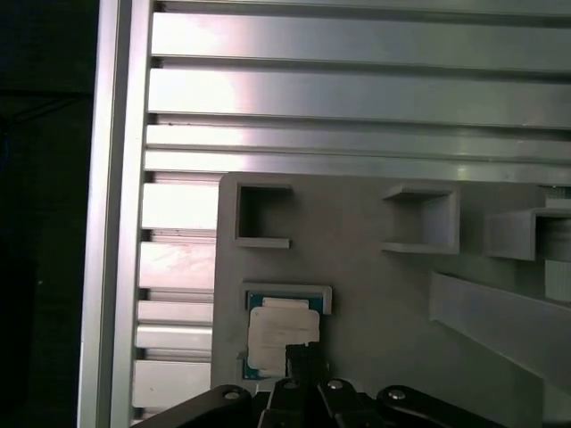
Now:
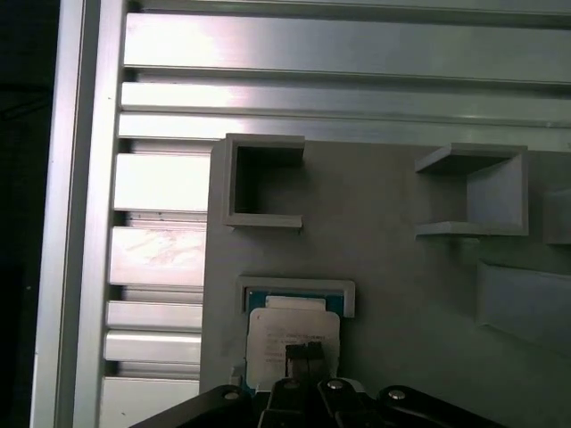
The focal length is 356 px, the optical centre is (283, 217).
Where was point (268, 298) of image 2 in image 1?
[264, 299]
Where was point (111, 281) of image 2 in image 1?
[140, 285]
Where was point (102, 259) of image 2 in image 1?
[132, 267]
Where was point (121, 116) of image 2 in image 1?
[146, 152]
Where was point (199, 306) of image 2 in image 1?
[210, 304]
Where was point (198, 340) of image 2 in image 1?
[209, 331]
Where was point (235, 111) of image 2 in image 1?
[240, 148]
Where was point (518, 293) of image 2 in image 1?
[454, 296]
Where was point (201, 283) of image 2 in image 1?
[211, 287]
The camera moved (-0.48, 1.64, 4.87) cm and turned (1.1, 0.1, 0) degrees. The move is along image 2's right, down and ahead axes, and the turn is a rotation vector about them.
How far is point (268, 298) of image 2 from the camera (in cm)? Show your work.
Match in image 1: (264, 299)
Lens distortion: small
Corrected for the turn = (264, 299) rotated by (-1.1, -0.1, 0) degrees = (263, 306)
Disparity in y = 306 - 298 = 8 px, too small to triangulate
Depth by eye ≈ 17.0 cm
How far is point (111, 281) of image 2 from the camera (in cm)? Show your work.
Match in image 1: (140, 285)
Lens distortion: small
Corrected for the turn = (140, 285) rotated by (-1.1, -0.1, 0) degrees = (139, 292)
Disparity in x = 139 - 111 = 28 px
Pixels from centre = 139 - 283 = -144 px
Depth = (focal length × move right - pixels from centre × move ahead) / disparity = (356 × (-0.48) - (-144) × 4.87) / 28 = (-170.88 - (-701.28)) / 28 = 530.4 / 28 = 18.9 cm
